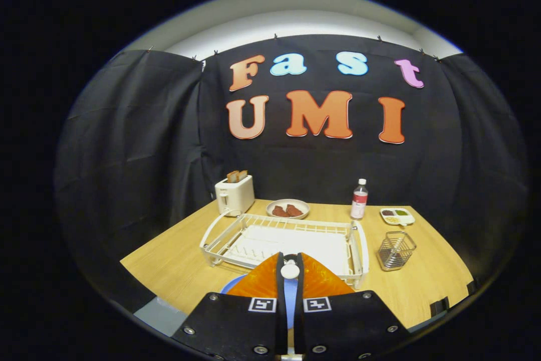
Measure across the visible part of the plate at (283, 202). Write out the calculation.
Real size ~ 19.9 cm
Opposite edges: (266, 209), (309, 209)
Size in pixels = 309 - 266 = 43 px
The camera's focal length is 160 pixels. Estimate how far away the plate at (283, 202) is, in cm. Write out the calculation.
Distance = focal length * real size / size in pixels = 160 * 19.9 / 43 = 74.0 cm
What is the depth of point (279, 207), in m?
0.748
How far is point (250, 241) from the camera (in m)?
0.489
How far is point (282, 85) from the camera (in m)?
0.747
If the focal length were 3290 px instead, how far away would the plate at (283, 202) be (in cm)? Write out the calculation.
Distance = focal length * real size / size in pixels = 3290 * 19.9 / 43 = 1522.6 cm
